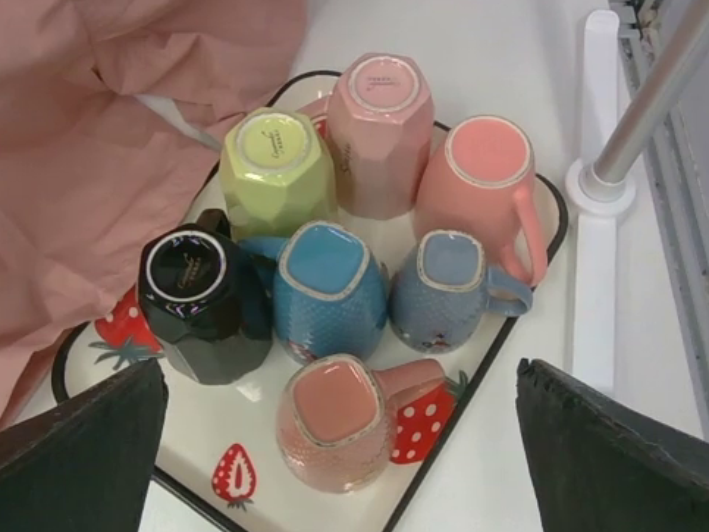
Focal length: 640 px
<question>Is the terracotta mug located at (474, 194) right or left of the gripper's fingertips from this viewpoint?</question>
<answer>right</answer>
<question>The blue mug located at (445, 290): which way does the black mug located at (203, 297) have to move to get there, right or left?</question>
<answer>right</answer>
